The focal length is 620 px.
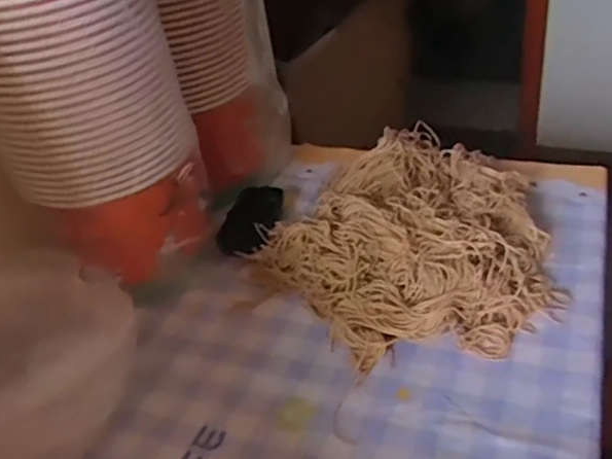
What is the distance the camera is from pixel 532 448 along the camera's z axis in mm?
439

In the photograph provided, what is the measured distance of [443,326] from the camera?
0.510 m

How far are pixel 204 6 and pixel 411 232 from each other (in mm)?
303

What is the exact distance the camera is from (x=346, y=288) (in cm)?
55.8

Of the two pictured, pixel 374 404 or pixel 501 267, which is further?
pixel 501 267

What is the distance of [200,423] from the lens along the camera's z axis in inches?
19.90

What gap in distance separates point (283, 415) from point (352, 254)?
15.3 cm

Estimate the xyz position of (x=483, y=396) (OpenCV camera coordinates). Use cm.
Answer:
(14.1, 13.2, 48.2)

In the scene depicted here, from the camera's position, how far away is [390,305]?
53.4cm

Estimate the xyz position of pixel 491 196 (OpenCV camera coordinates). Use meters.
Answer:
(0.188, -0.034, 0.617)

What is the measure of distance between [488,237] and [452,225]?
0.041m

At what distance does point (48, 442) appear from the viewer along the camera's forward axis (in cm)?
48.2

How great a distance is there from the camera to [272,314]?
59.9 centimetres

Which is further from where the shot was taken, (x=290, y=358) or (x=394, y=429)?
(x=290, y=358)

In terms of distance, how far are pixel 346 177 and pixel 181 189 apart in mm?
178

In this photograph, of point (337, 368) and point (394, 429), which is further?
point (337, 368)

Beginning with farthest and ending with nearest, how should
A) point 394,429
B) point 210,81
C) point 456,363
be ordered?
point 210,81
point 456,363
point 394,429

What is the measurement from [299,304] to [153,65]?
0.828 ft

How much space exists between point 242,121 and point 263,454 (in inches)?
14.57

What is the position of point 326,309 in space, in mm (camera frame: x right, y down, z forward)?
(19, 73, 568)

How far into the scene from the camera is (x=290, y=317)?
59.3cm

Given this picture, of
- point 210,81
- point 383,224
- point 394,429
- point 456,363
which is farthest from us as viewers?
point 210,81

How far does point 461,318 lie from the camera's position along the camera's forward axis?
522 millimetres
